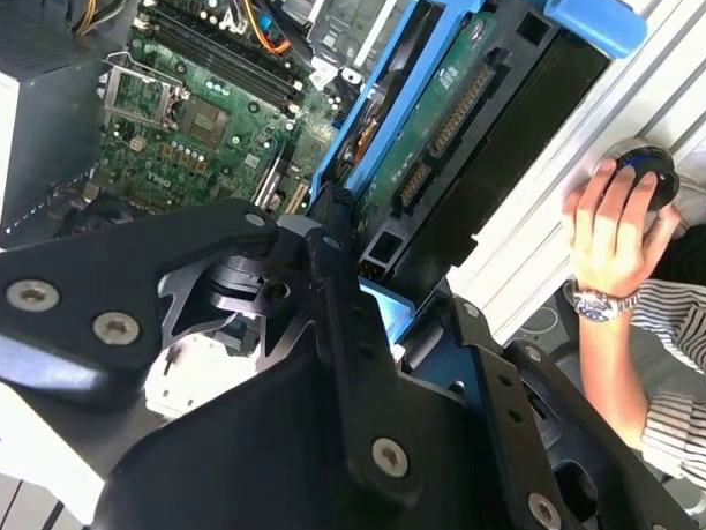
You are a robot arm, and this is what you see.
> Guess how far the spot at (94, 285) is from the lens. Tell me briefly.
Approximately 2.8 inches.
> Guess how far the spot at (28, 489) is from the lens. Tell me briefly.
Approximately 48.1 inches.
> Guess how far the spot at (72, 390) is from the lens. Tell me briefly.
Approximately 2.4 inches.
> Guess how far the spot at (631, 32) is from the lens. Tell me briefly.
Approximately 3.6 inches.
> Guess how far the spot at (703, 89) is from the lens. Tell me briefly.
Approximately 17.2 inches.
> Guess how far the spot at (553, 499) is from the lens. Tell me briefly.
Approximately 2.8 inches.
